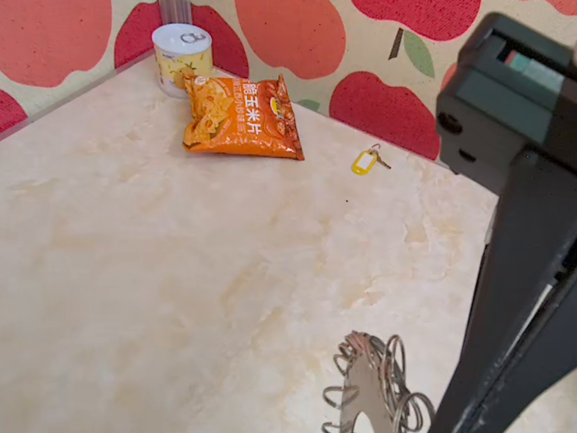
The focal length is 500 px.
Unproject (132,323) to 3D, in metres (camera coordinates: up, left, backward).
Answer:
(-0.095, 0.139, -0.488)

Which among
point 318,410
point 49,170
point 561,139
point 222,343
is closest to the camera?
point 561,139

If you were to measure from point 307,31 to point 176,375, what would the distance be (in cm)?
51.8

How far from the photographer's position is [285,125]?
2.240ft

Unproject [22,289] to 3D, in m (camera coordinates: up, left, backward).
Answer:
(-0.067, 0.240, -0.514)

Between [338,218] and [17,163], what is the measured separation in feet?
1.199

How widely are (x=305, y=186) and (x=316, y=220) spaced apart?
0.058 m

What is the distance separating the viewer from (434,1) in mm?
648

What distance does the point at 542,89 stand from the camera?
0.381 feet

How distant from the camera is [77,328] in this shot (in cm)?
48.4

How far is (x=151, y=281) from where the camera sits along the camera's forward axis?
0.525 meters

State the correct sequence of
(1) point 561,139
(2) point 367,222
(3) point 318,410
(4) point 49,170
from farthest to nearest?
(4) point 49,170 > (2) point 367,222 > (3) point 318,410 > (1) point 561,139

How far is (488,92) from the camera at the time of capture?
0.391ft

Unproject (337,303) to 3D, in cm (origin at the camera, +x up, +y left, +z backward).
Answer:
(-8.4, -5.3, -51.0)

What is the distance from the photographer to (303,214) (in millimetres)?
601

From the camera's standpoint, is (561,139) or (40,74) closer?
(561,139)

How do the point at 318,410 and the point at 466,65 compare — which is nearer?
the point at 466,65

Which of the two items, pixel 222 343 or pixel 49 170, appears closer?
pixel 222 343

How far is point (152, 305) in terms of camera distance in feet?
1.652

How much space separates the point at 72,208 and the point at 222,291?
19.4cm

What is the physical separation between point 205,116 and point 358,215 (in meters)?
0.220

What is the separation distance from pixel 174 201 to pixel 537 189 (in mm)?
530

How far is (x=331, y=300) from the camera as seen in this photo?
51.2cm
